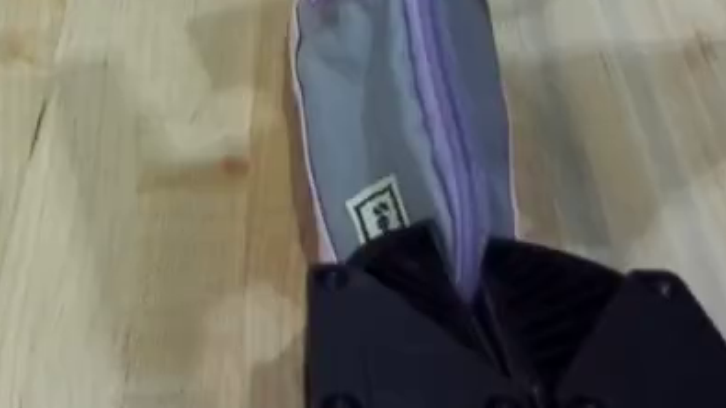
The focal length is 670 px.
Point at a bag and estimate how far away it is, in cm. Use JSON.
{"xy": [403, 105], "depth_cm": 20.4}
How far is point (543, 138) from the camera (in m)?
0.317
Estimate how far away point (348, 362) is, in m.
0.122
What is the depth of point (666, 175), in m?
0.315
